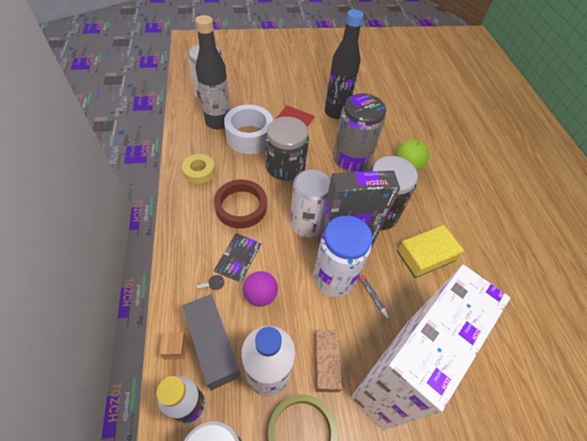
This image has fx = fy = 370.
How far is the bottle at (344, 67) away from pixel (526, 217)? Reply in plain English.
Close to 482 millimeters.
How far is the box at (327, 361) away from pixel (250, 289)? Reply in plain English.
Close to 157 millimeters.
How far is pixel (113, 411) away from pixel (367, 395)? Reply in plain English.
Close to 1106 millimeters.
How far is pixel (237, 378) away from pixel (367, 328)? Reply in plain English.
Close to 219 millimeters.
